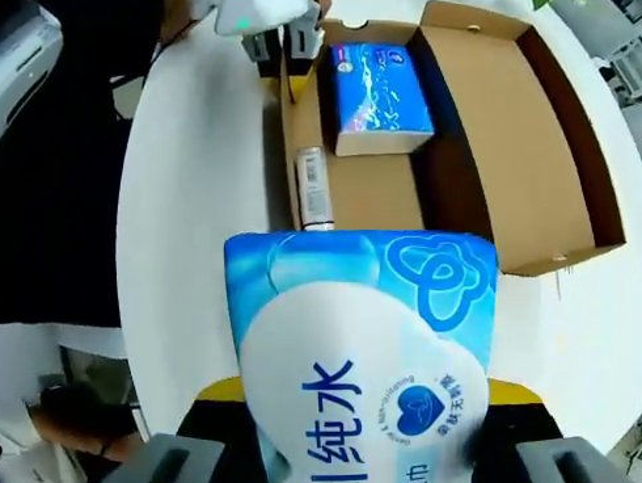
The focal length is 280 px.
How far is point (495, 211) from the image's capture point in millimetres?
197

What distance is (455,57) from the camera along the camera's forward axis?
22.6cm

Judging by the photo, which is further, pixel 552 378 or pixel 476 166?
pixel 552 378

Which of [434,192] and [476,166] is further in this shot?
[434,192]

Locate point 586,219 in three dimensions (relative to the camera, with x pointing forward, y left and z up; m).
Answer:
(0.189, -0.273, 0.028)

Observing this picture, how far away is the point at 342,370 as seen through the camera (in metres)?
0.066

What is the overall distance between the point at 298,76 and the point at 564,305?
459 millimetres

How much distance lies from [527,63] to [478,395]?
1.263ft

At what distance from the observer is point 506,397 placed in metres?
0.069

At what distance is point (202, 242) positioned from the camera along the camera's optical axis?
280 millimetres

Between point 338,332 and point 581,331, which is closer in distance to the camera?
point 338,332

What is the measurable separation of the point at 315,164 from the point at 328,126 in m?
0.074

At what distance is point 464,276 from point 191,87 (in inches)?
15.99

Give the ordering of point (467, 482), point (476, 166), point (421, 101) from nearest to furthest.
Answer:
point (467, 482)
point (476, 166)
point (421, 101)

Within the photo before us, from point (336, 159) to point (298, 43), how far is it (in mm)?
136

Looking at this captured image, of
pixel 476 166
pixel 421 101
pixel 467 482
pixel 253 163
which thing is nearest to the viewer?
pixel 467 482

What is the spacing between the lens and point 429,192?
290 millimetres

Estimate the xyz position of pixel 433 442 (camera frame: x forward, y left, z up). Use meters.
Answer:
(0.061, -0.031, -0.060)

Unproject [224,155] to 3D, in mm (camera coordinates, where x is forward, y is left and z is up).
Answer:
(298, 113, 99)

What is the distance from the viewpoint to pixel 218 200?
289 millimetres

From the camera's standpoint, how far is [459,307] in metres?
0.071

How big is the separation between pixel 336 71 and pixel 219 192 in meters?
0.181

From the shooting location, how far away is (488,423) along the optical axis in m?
0.059
